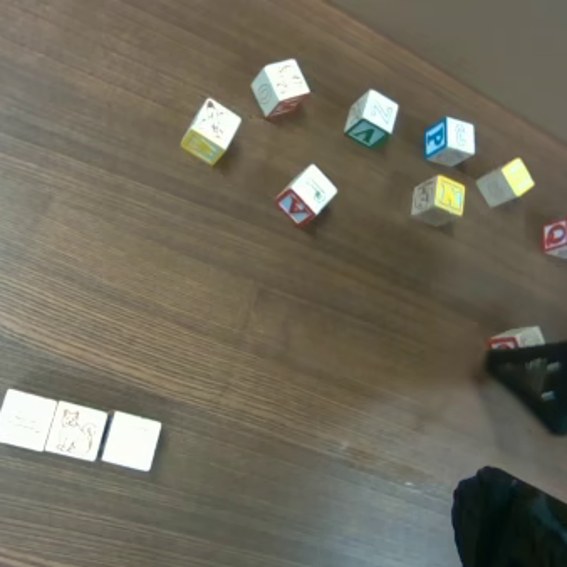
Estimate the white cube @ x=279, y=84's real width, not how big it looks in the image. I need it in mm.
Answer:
Roughly 39 millimetres
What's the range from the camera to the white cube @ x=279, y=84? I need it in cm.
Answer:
Roughly 41.8 centimetres
